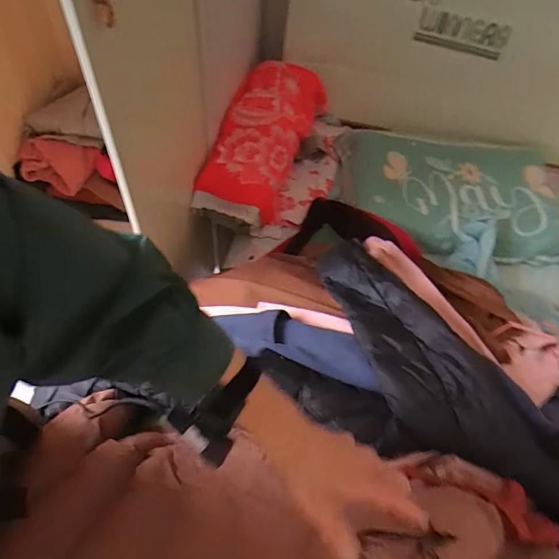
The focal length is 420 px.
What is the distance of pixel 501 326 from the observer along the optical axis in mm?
830

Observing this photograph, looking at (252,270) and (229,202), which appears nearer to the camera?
(252,270)

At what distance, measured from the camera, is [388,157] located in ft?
3.878

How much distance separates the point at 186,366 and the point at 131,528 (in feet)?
0.988

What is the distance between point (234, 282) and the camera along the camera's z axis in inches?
35.58

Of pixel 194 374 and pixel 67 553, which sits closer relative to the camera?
pixel 194 374

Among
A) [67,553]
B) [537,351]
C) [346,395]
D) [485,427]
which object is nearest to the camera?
[67,553]

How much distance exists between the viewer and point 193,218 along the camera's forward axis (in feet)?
3.757

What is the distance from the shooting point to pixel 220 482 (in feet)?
1.838

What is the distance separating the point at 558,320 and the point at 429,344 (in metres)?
0.576

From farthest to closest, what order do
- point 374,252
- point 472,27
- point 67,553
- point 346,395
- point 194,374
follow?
1. point 472,27
2. point 374,252
3. point 346,395
4. point 67,553
5. point 194,374

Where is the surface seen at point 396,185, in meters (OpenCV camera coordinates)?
(0.316, -0.254, 1.136)

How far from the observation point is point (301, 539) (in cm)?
50.4

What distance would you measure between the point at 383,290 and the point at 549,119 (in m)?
1.367

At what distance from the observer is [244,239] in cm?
116.9

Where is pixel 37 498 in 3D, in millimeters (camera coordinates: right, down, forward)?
(-313, 282, 543)

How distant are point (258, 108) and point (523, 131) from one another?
1174 mm

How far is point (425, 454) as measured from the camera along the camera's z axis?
1.877 feet

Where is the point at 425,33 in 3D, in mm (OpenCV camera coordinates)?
(402, -680, 1162)

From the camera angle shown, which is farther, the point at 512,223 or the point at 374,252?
the point at 512,223

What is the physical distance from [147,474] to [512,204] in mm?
1125

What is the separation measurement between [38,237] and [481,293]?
90.8cm

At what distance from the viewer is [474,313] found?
857 millimetres
